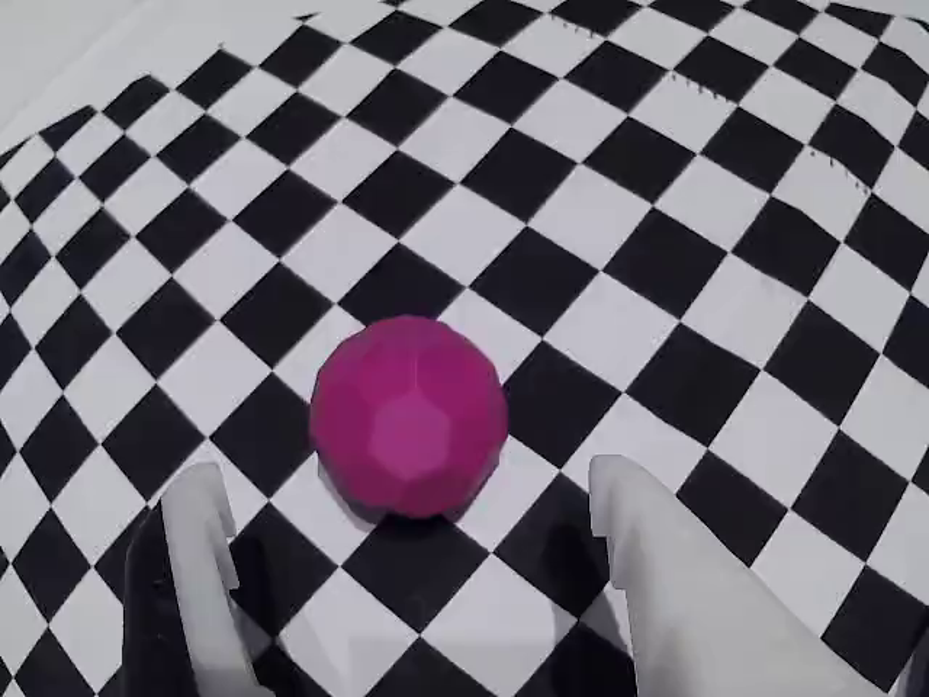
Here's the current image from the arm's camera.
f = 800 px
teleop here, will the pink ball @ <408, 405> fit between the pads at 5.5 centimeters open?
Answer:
Yes.
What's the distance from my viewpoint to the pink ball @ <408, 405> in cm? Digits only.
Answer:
12.1
